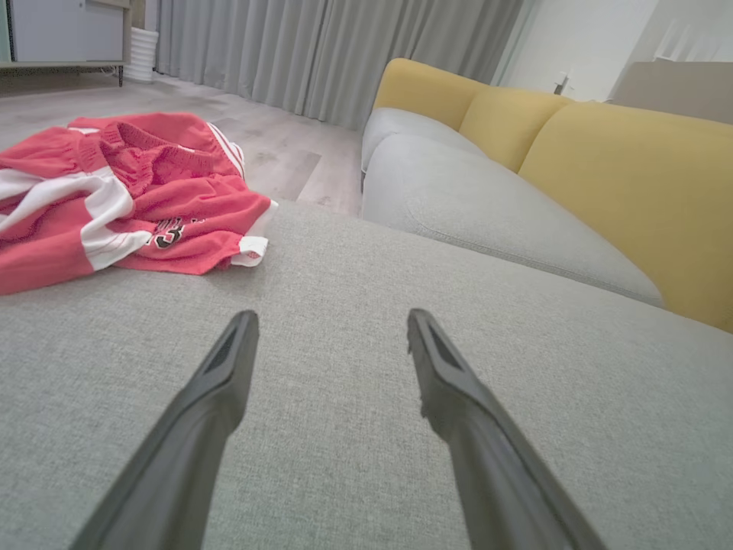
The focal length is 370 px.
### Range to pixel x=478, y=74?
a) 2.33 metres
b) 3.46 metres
b)

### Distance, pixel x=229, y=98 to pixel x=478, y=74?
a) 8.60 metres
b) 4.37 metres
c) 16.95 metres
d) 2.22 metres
d)

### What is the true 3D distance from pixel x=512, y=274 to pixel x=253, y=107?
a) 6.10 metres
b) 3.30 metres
b)

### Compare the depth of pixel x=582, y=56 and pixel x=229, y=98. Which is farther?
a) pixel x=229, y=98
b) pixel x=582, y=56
a)

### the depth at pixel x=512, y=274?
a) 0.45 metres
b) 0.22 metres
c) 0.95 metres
a)

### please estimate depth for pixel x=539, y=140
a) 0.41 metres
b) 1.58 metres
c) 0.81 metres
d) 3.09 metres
b)

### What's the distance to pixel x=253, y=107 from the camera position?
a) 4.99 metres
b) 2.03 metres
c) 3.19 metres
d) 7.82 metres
c)

